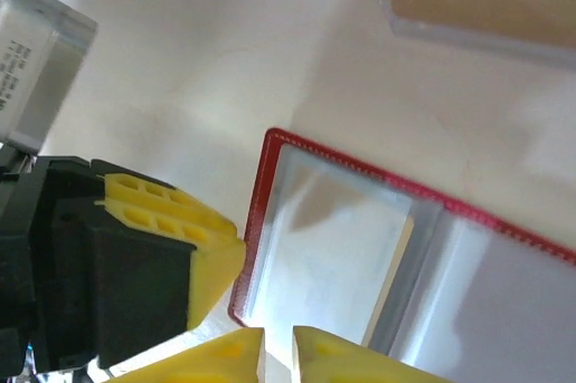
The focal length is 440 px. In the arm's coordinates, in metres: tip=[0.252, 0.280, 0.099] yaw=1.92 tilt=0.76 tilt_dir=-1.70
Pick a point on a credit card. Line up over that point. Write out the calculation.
Credit card: at (398, 260)
Spot straight below the gripper: (422, 265)
Gap right in the image ≈ -0.007 m
Gap up in the image ≈ 0.001 m
Image right, in the arm's axes = (cos(yaw), sin(yaw)) = (cos(1.92), sin(1.92)) = (-0.342, 0.940)
Image up, in the arm's axes = (-sin(yaw), cos(yaw)) = (-0.940, -0.342)
Move = gap right * image right + gap up * image up = -0.007 * (-0.342, 0.940) + 0.001 * (-0.940, -0.342) = (0.001, -0.007) m
Goal = tip + move = (0.252, 0.280) + (0.001, -0.007) = (0.253, 0.273) m
Distance to move = sqrt(0.001^2 + (-0.007)^2) = 0.007 m
Lined up already (within 0.02 m)? 0.007 < 0.02, so yes
